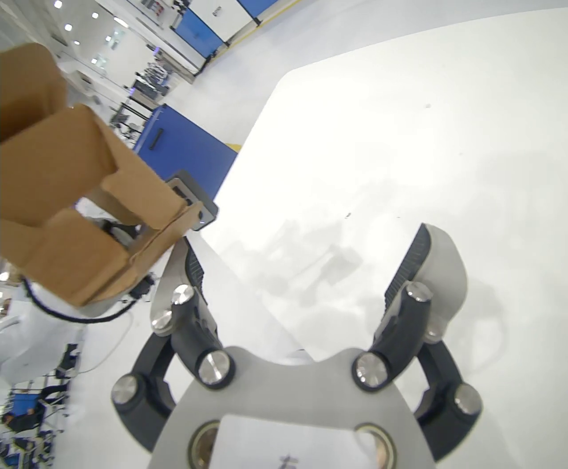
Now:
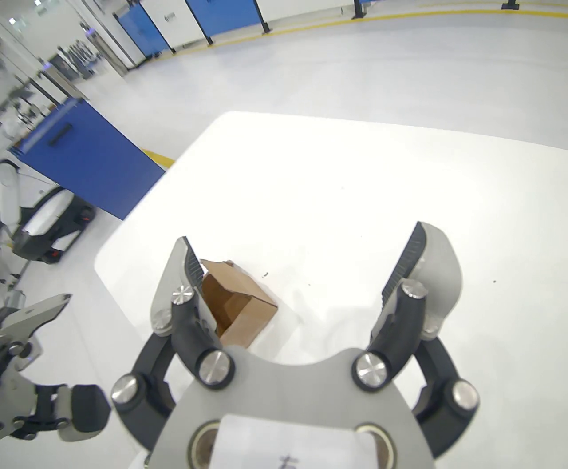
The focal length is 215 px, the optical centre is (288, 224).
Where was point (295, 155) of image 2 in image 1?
[368, 87]
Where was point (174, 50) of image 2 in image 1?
[227, 43]
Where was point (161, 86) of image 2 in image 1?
[224, 82]
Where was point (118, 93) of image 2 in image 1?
[191, 100]
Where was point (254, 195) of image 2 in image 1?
[328, 140]
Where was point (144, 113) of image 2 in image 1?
[215, 111]
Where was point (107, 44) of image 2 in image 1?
[173, 57]
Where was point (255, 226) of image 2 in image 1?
[333, 170]
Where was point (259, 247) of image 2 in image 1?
[341, 188]
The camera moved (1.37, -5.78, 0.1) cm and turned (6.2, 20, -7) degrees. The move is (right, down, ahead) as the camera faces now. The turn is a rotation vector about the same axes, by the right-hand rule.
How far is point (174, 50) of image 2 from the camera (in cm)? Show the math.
In image 1: (227, 43)
Lens distortion: too large to triangulate
Depth by eye: about 424.4 cm
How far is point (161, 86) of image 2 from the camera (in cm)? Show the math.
In image 1: (224, 82)
Lens distortion: too large to triangulate
Depth by eye: about 345.4 cm
